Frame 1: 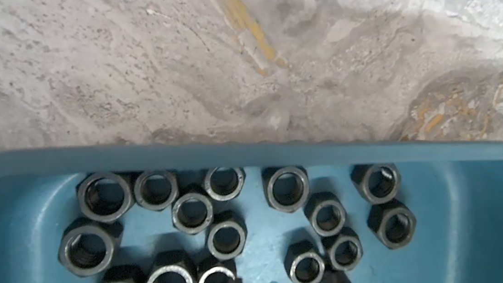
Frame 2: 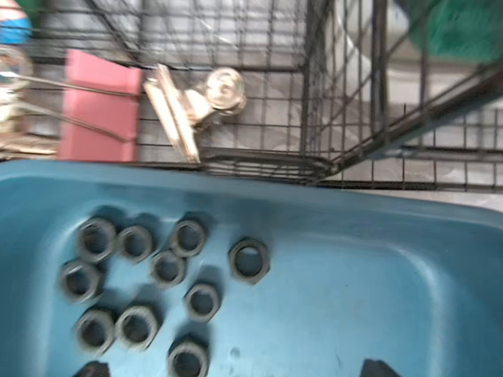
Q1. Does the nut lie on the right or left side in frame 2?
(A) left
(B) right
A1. (A) left

